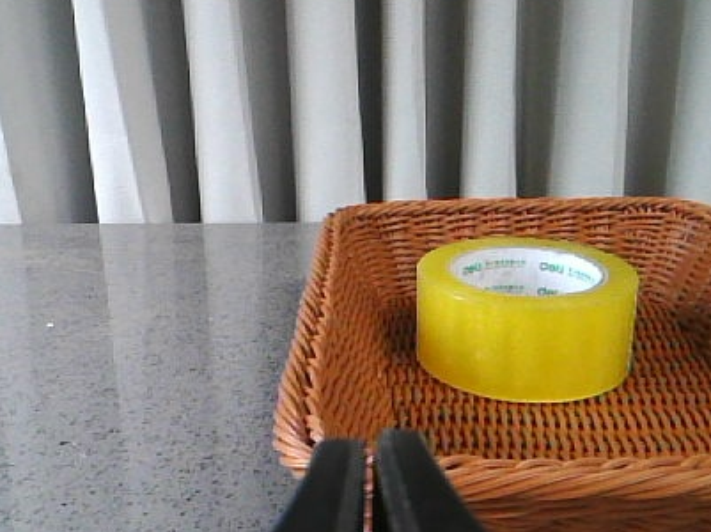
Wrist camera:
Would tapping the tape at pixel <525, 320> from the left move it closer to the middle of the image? No
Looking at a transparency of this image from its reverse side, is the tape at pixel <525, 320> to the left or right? Left
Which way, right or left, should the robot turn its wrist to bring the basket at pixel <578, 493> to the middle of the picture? Right
